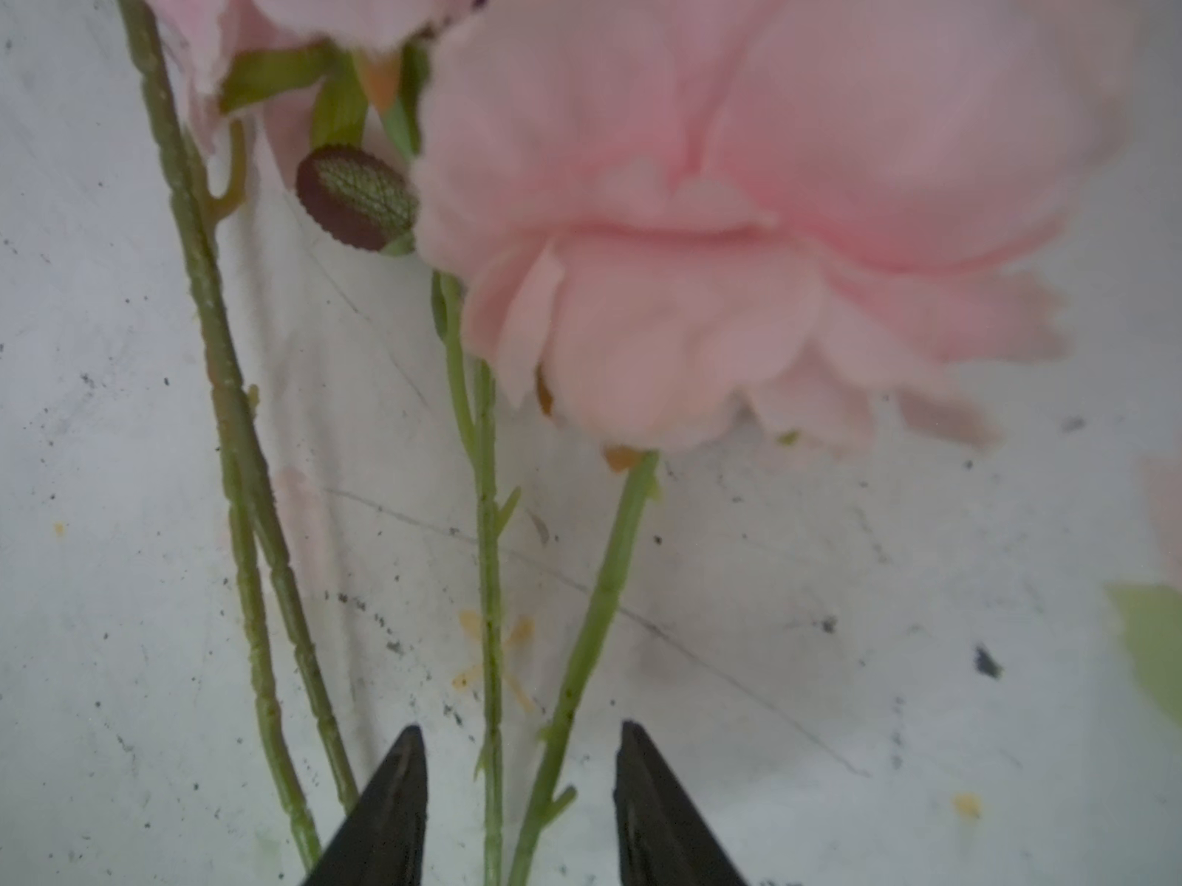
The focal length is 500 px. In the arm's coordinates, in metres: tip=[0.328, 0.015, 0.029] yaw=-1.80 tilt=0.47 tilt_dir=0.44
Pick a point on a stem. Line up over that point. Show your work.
Stem: pixel (601, 613)
Spot straight below the gripper: (552, 687)
Gap right in the picture ≈ 0.010 m
Gap up in the picture ≈ 0.017 m
Picture right, in the arm's axes = (cos(yaw), sin(yaw)) = (cos(-1.80), sin(-1.80)) = (-0.227, -0.974)
Picture up, in the arm's axes = (-sin(yaw), cos(yaw)) = (0.974, -0.227)
Move = gap right * picture right + gap up * picture up = 0.010 * (-0.227, -0.974) + 0.017 * (0.974, -0.227) = (0.014, -0.014) m
Target = tip + move = (0.328, 0.015) + (0.014, -0.014) = (0.342, 0.001) m
Distance to move = sqrt(0.014^2 + (-0.014)^2) = 0.01980 m
Lined up before the move (within 0.02 m)? 0.01980 < 0.02, so yes
